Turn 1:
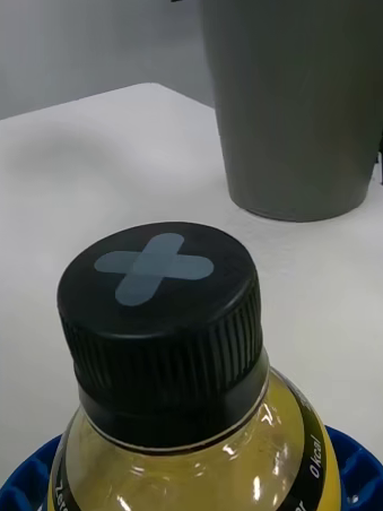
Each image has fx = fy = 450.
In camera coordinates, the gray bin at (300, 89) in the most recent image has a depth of 375 mm.
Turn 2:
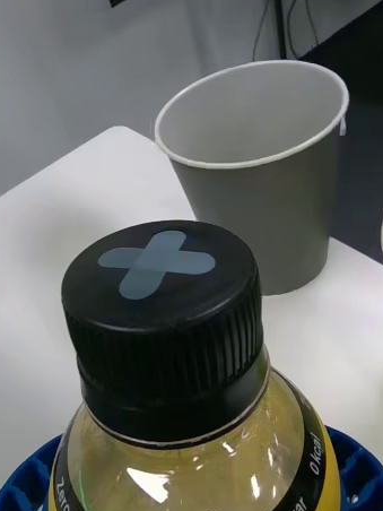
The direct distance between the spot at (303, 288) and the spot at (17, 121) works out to 1557 mm.
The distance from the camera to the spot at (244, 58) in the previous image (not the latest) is 380 mm.
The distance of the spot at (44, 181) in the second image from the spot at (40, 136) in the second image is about 1023 mm.
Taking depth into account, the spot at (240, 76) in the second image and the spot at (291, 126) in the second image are 91 mm apart.
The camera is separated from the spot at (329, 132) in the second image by 423 mm.
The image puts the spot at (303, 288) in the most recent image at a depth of 592 mm.
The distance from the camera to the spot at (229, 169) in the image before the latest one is 490 mm.
